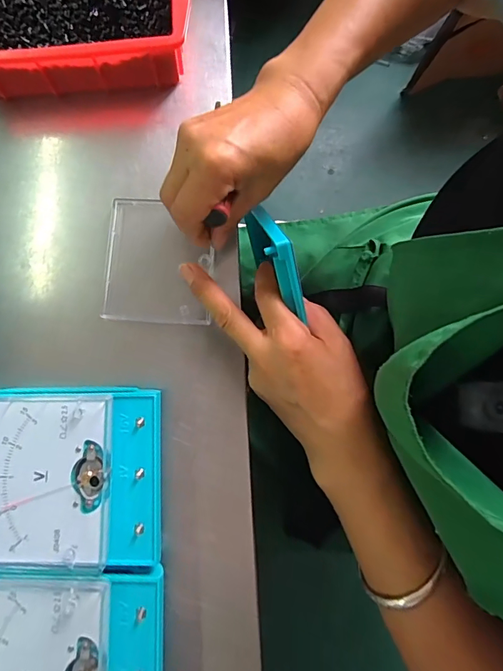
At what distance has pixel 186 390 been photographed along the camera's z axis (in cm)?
31.7

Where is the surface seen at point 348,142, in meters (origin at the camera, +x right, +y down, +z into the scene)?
(0.270, -0.559, 1.102)

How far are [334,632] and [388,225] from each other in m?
1.042

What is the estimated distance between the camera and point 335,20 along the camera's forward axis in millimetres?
234

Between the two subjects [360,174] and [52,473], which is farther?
[360,174]

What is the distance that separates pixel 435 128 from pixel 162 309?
115.0cm

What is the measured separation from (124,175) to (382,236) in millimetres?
268

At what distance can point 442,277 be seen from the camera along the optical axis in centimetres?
24.2

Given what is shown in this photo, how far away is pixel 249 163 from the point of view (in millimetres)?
220

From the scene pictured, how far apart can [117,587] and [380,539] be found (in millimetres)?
160

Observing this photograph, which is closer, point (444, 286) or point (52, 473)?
point (444, 286)

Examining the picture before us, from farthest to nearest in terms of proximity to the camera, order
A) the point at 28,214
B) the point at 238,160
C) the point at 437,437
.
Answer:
the point at 28,214 > the point at 437,437 > the point at 238,160

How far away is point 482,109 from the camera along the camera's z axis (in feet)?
3.634

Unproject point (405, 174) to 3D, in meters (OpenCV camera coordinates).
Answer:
(0.420, -0.467, 1.131)

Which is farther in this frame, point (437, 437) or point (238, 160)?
point (437, 437)

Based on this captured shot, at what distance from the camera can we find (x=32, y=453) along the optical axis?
0.884 feet

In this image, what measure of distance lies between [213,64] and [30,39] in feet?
0.526

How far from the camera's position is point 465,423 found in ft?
0.807

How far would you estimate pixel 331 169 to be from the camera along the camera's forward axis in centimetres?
110.8

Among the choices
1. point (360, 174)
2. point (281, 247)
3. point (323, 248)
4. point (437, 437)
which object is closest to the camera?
point (437, 437)

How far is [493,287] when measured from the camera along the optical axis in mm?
216

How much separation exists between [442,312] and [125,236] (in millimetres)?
224

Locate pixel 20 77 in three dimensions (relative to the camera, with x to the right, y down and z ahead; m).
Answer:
(-0.195, -0.218, 0.276)
